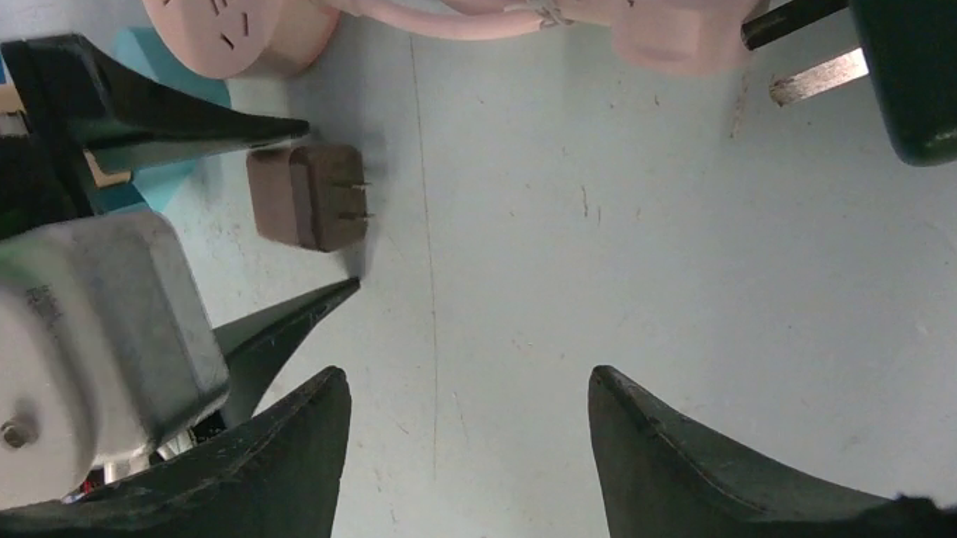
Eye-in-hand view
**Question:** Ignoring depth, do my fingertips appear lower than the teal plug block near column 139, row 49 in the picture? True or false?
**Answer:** True.

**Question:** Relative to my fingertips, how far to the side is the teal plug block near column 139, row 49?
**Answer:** 0.145 meters left, approximately.

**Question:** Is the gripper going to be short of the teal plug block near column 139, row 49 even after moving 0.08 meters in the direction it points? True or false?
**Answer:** true

